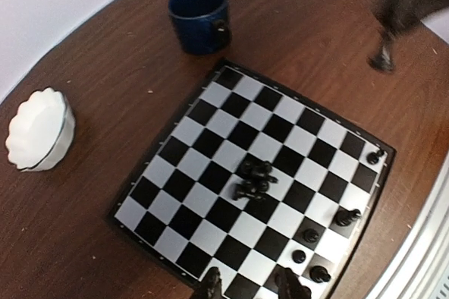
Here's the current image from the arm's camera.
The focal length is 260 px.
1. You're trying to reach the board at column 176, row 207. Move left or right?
Left
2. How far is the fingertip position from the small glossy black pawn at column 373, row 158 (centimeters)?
26.2 centimeters
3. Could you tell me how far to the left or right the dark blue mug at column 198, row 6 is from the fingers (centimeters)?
8.6 centimeters to the left
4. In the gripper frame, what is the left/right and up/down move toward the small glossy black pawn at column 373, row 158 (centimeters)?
15.6 centimeters to the right / 5.0 centimeters down
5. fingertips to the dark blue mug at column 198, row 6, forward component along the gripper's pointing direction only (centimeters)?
36.6 centimeters
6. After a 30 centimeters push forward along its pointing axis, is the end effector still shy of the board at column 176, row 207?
No
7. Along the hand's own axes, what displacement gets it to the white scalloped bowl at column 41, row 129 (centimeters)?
35.1 centimeters to the left / 2.5 centimeters down / 24.8 centimeters forward
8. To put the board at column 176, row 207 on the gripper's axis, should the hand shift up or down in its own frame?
Down
